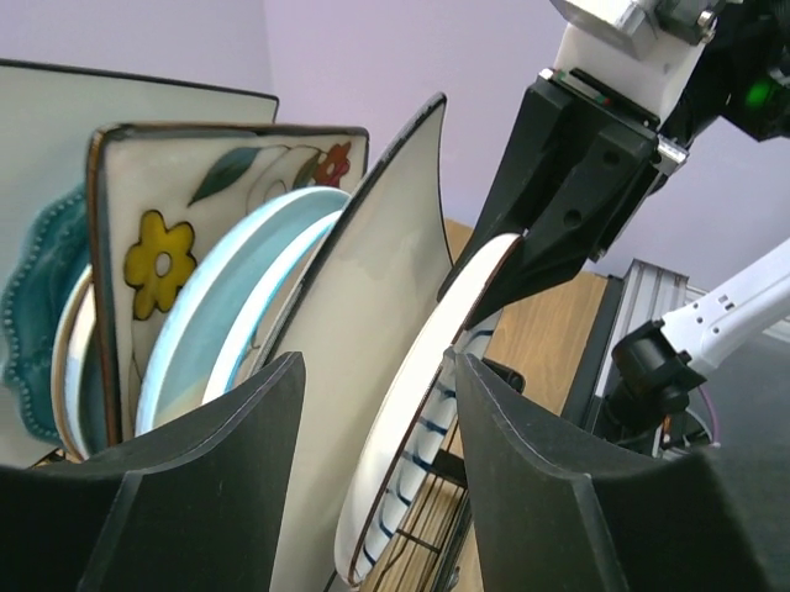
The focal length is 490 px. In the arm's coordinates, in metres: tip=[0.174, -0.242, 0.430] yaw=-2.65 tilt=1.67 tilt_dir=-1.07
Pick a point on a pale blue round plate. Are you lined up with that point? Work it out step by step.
Pale blue round plate: pixel (212, 299)
Spot straight below the gripper: (374, 427)
Offset right in the picture ≈ -0.069 m
Offset up in the picture ≈ 0.049 m
Picture right, in the arm's axes = (cos(yaw), sin(yaw)) = (cos(-2.65), sin(-2.65)) = (-0.882, -0.472)
Picture up, in the arm's axes = (-sin(yaw), cos(yaw)) = (0.472, -0.882)
Move = offset right × picture right + offset up × picture up = -0.069 × (-0.882, -0.472) + 0.049 × (0.472, -0.882) = (0.084, -0.011) m
Goal = tip + move = (0.174, -0.242) + (0.084, -0.011) = (0.258, -0.253) m
Length of the move = √(0.084² + (-0.011)²) = 0.085 m
Lined up (within 0.02 m)? 0.085 ≥ 0.02, so no
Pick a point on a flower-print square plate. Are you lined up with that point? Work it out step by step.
Flower-print square plate: pixel (174, 185)
Spot straight below the gripper: (374, 427)
Offset right in the picture ≈ -0.088 m
Offset up in the picture ≈ 0.083 m
Picture right, in the arm's axes = (cos(yaw), sin(yaw)) = (cos(-2.65), sin(-2.65)) = (-0.882, -0.472)
Picture up, in the arm's axes = (-sin(yaw), cos(yaw)) = (0.472, -0.882)
Move = offset right × picture right + offset up × picture up = -0.088 × (-0.882, -0.472) + 0.083 × (0.472, -0.882) = (0.117, -0.032) m
Goal = tip + move = (0.174, -0.242) + (0.117, -0.032) = (0.291, -0.274) m
Length of the move = √(0.117² + (-0.032)²) = 0.121 m
Lined up (within 0.02 m)? 0.121 ≥ 0.02, so no
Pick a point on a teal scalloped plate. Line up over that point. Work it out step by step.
Teal scalloped plate: pixel (53, 258)
Spot straight below the gripper: (374, 427)
Offset right in the picture ≈ -0.159 m
Offset up in the picture ≈ 0.086 m
Picture right, in the arm's axes = (cos(yaw), sin(yaw)) = (cos(-2.65), sin(-2.65)) = (-0.882, -0.472)
Picture up, in the arm's axes = (-sin(yaw), cos(yaw)) = (0.472, -0.882)
Move = offset right × picture right + offset up × picture up = -0.159 × (-0.882, -0.472) + 0.086 × (0.472, -0.882) = (0.181, -0.001) m
Goal = tip + move = (0.174, -0.242) + (0.181, -0.001) = (0.355, -0.243) m
Length of the move = √(0.181² + (-0.001)²) = 0.181 m
Lined up before moving (within 0.02 m)? 0.181 ≥ 0.02, so no
